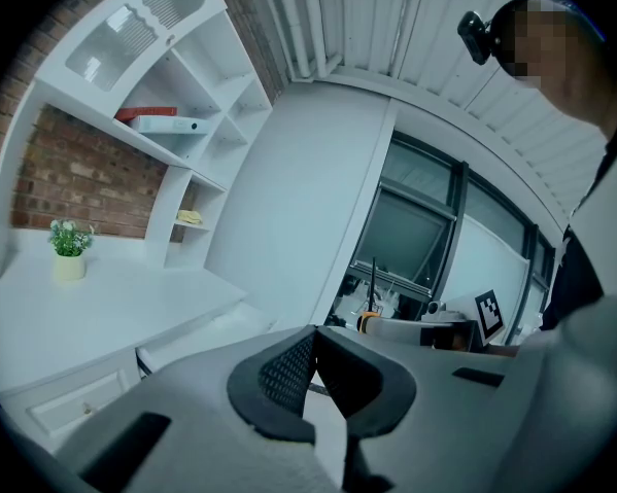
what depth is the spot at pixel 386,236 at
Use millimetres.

1384 mm

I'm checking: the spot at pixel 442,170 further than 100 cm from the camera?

Yes

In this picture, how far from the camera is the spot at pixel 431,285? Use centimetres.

120.8 cm

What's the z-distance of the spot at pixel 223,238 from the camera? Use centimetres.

118.9 cm

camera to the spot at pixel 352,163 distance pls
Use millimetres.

1078 mm

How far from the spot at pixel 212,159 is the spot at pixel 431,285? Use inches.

80.8 in

